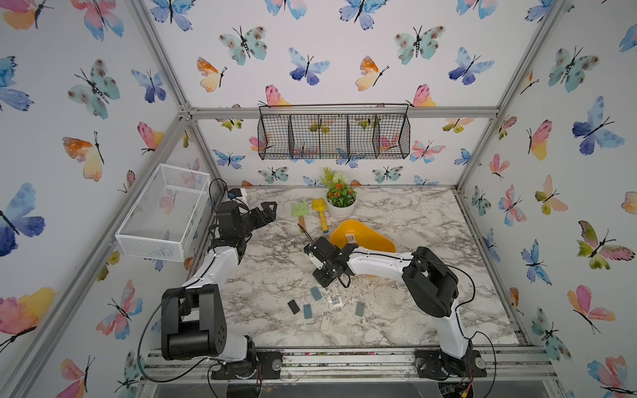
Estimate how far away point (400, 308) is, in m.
0.868
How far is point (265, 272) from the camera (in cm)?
95.4
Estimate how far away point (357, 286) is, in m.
0.917
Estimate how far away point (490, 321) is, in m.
0.841
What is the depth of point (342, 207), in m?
1.017
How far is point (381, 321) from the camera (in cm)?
84.2
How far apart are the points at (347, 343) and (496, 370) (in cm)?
43.1
